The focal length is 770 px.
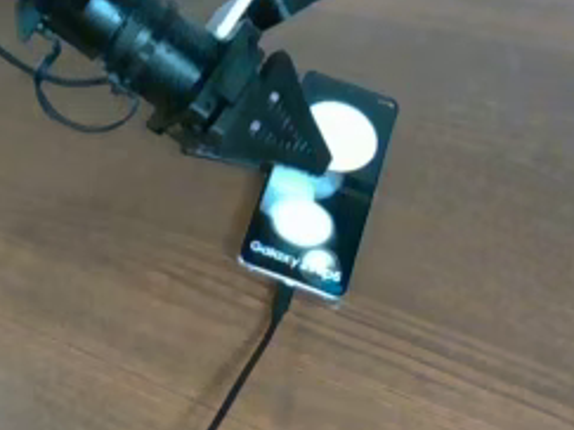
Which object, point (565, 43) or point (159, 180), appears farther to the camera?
point (565, 43)

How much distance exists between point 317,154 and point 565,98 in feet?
0.606

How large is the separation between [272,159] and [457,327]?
15.0 centimetres

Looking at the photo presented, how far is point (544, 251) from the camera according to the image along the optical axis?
0.517m

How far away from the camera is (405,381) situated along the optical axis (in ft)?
1.542

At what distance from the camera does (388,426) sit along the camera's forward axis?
1.493ft

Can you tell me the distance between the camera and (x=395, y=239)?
1.724 ft

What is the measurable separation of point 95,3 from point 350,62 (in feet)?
0.790

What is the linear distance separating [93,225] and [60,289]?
5.5 centimetres

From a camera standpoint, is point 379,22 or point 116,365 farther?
point 379,22

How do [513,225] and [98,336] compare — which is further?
[513,225]

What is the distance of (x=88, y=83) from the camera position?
0.620m

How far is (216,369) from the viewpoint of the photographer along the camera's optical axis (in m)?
0.476

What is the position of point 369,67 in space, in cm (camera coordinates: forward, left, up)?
(61.3, -5.7, 10.9)

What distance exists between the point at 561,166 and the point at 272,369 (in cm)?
23.2

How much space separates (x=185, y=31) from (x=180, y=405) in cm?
22.4

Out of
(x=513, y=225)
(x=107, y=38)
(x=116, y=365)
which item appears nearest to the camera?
(x=107, y=38)

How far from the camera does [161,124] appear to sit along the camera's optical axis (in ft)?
1.636

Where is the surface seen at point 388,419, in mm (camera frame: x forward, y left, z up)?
(457, -56, -118)

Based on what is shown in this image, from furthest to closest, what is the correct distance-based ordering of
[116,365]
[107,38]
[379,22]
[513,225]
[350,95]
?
[379,22] > [350,95] > [513,225] > [116,365] > [107,38]

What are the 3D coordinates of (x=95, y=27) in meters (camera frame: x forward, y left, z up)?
(0.439, 0.110, 0.109)

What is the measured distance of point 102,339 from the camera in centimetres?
49.0

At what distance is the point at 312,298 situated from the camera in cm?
50.2
